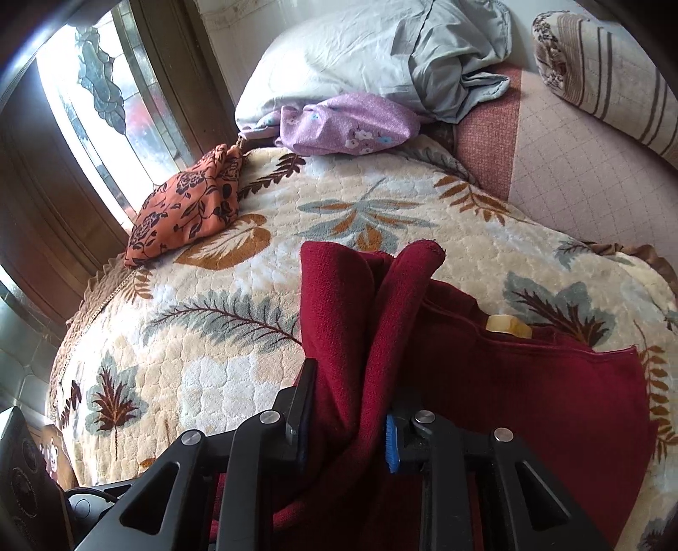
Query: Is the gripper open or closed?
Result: The gripper is partly open, with cloth between its jaws.
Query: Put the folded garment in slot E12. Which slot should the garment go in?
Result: It should go in slot E12.
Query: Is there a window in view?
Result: Yes, at the upper left.
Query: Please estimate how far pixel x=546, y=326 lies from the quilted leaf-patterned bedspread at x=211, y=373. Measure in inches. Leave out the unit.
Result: 12.9
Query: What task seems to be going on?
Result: The gripper seems to be handling or folding a piece of dark red cloth on a bed.
